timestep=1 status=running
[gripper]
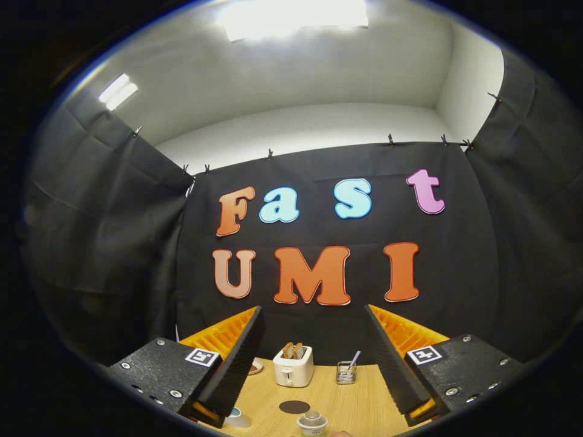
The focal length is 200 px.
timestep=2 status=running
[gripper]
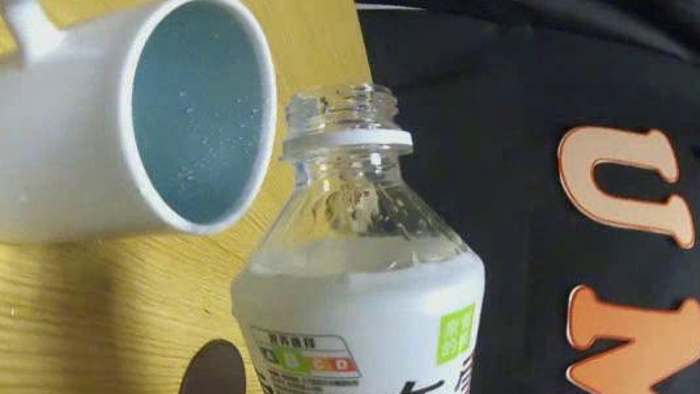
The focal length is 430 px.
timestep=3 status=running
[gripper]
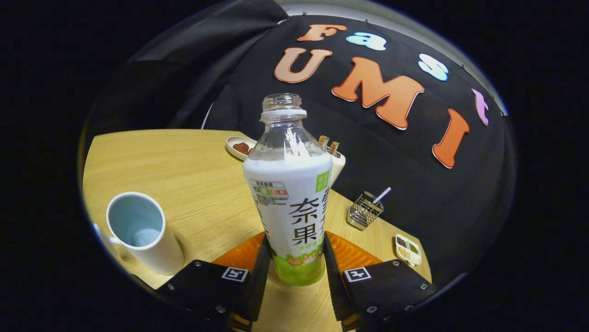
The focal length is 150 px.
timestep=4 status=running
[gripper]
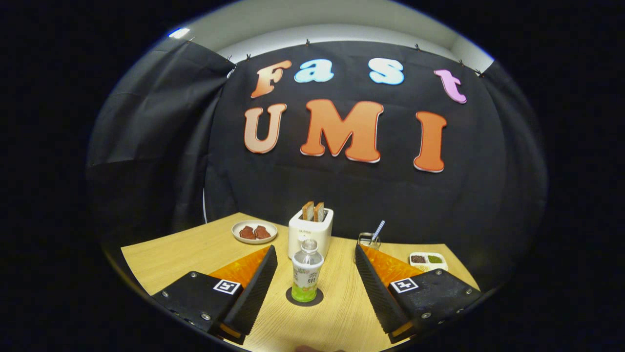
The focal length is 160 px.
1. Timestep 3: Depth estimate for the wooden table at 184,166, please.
287 mm.
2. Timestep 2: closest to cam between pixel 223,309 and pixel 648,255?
Pixel 223,309.
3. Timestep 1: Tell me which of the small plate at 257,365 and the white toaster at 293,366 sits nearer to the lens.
The white toaster.
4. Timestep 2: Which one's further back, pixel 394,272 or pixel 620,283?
Pixel 620,283.
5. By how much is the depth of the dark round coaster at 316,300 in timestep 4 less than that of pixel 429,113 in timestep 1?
1432 mm.
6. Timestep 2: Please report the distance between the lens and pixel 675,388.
489 mm.
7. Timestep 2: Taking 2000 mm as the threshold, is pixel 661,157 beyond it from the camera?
No.
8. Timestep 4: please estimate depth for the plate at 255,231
554 mm.
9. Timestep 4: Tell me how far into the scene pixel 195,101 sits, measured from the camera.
691 mm.
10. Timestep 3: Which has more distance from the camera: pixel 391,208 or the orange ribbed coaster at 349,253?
Pixel 391,208.
